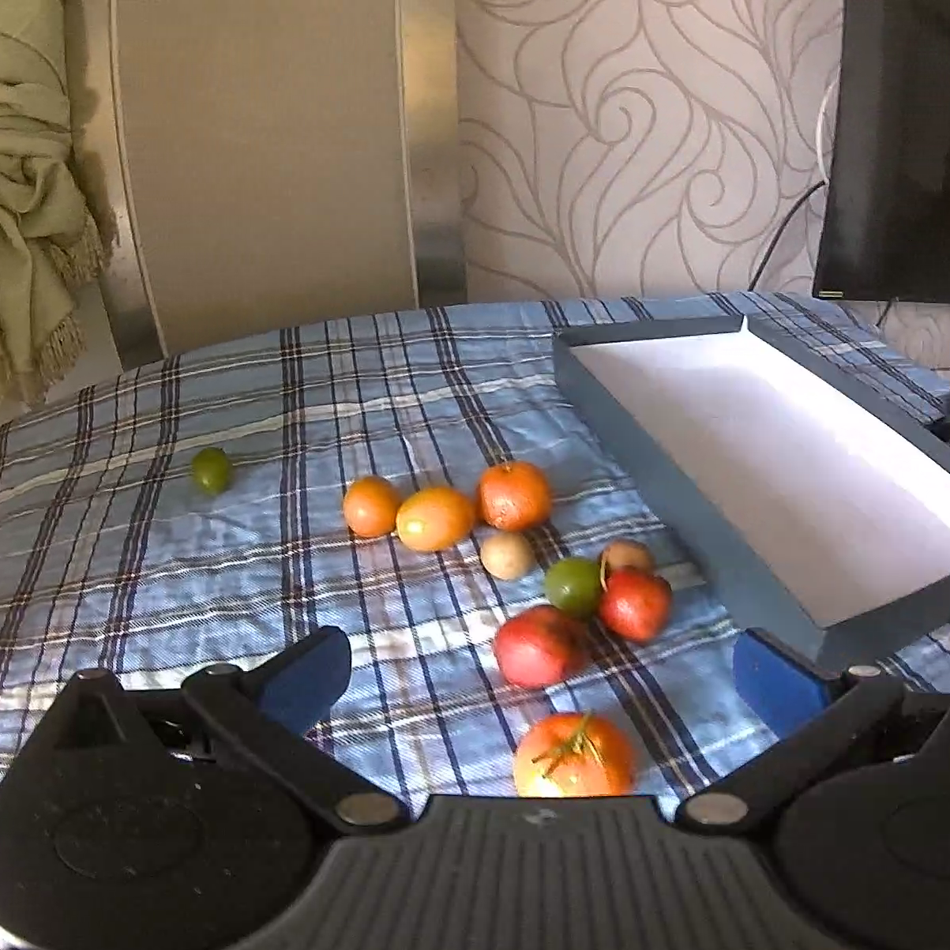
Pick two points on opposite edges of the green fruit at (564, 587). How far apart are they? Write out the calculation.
True size ≈ 2.4 cm
Edge pixels: (544, 587), (601, 587)
Size in pixels = 601 - 544 = 57 px
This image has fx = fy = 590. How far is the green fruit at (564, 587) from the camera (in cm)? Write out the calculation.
Distance = focal length · true size / size in pixels = 590 · 2.4 / 57 = 24.8 cm
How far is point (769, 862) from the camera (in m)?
0.050
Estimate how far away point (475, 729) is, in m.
0.207
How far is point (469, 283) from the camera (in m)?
0.643
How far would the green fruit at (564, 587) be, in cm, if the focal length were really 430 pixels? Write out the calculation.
Distance = focal length · true size / size in pixels = 430 · 2.4 / 57 = 18.1 cm
